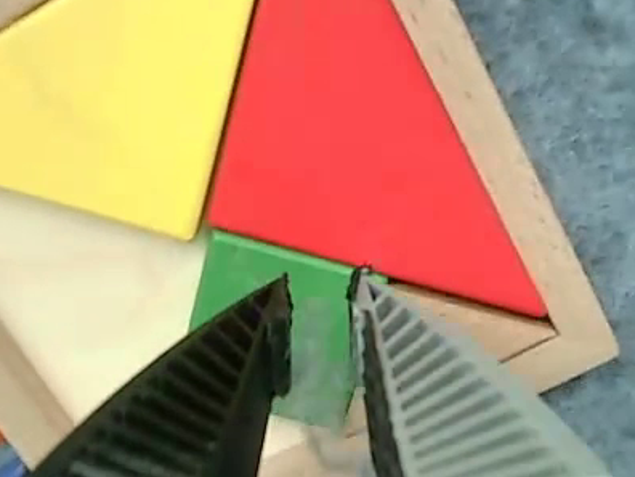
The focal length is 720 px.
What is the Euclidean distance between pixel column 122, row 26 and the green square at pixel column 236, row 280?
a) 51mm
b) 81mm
a) 51mm
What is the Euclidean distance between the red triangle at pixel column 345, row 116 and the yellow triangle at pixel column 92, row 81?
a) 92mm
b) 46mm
b) 46mm
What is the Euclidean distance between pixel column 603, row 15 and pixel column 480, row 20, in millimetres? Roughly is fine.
23mm
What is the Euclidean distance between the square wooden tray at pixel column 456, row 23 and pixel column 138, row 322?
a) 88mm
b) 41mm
a) 88mm
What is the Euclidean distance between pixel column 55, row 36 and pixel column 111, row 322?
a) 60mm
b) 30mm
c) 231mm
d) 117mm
a) 60mm
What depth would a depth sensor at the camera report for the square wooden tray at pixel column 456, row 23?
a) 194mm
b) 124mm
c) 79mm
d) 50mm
b) 124mm
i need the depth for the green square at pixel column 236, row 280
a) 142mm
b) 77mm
a) 142mm
